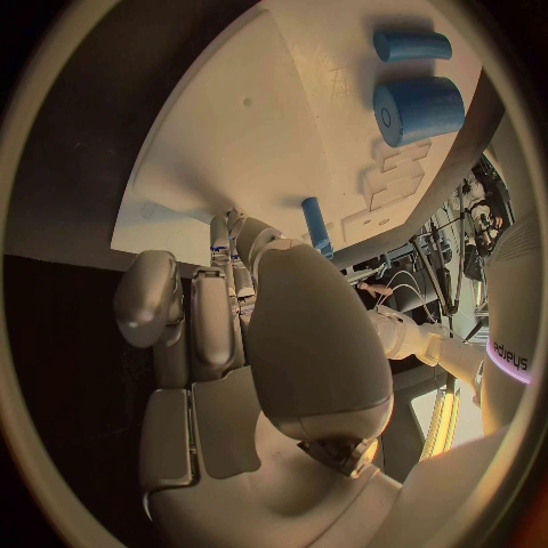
**I'm trying to figure out if pixel [400, 236] or pixel [328, 208] is closer to the camera. Which?**
pixel [328, 208]

**Which has more distance from the camera: pixel [379, 144] or pixel [384, 199]?**
pixel [384, 199]

**Measure how far the blue peg at [316, 226] and pixel [325, 113] are from each other. A rough figure will do.**
7 cm

